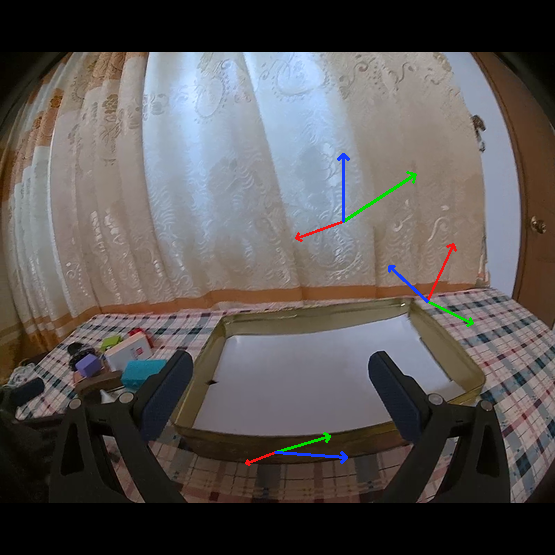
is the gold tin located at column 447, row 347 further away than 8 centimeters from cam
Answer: yes
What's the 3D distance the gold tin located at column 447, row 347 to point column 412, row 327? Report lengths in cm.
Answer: approximately 8.9 centimeters
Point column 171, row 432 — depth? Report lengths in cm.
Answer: approximately 16.9 centimeters
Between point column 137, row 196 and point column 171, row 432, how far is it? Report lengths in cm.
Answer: approximately 43.0 centimeters
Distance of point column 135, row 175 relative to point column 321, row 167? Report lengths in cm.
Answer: approximately 37.5 centimeters
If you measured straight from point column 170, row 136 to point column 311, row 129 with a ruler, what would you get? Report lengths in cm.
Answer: approximately 27.8 centimeters
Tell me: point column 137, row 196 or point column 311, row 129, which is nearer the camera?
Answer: point column 311, row 129
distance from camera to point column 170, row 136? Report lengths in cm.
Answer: approximately 30.5 centimeters
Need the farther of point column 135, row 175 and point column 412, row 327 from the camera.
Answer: point column 135, row 175
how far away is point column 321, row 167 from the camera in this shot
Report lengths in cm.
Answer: approximately 31.7 centimeters
